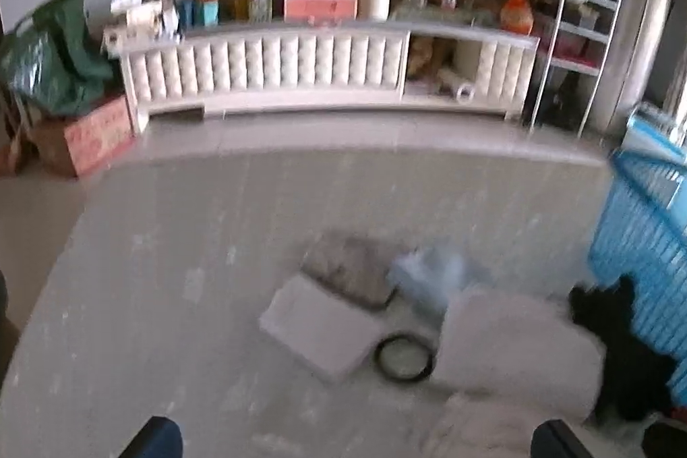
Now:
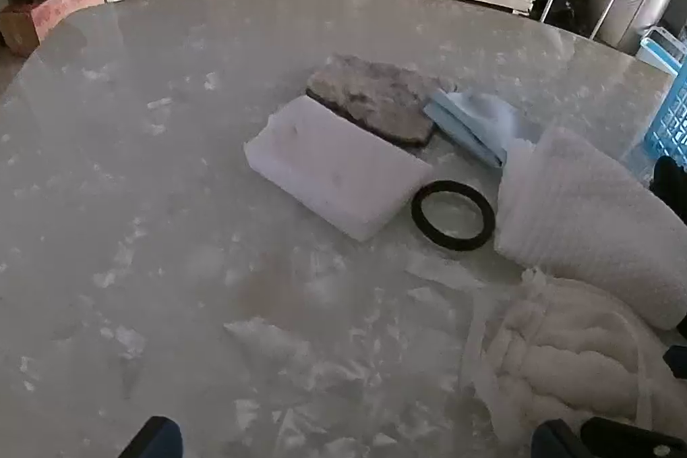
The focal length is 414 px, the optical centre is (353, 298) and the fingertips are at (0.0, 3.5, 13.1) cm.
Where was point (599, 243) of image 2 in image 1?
[508, 369]
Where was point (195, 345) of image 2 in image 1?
[230, 450]
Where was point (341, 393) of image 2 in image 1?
out of view
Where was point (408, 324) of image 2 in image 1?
[369, 435]
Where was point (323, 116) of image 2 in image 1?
[312, 292]
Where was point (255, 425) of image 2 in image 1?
out of view
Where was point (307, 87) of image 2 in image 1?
[302, 264]
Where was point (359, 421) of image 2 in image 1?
out of view
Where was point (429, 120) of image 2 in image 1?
[390, 284]
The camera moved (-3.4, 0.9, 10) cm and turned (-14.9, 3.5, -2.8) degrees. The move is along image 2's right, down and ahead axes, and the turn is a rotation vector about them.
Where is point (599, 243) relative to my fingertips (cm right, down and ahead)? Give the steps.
Match in image 1: (508, 369)
Lens distortion: too large to triangulate
Depth by eye ~ 18.9 cm
Right of the camera ~ 13.0 cm
Down from the camera ~ -2.9 cm
Offset = (right, down, depth) - fingertips = (13.0, -2.9, 18.9) - (0.0, 3.5, 13.1) = (13.0, -6.4, 5.8) cm
Would the fingertips close on that exact spot? no
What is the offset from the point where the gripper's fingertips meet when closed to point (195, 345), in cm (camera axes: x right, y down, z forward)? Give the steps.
Match in image 1: (230, 450)
Lens distortion: too large to triangulate
Depth by eye ~ 16.8 cm
Right of the camera ~ -6.8 cm
Down from the camera ~ 2.0 cm
Offset = (right, down, depth) - fingertips = (-6.8, 2.0, 16.8) - (0.0, 3.5, 13.1) = (-6.8, -1.5, 3.7) cm
Would the fingertips close on that exact spot? no
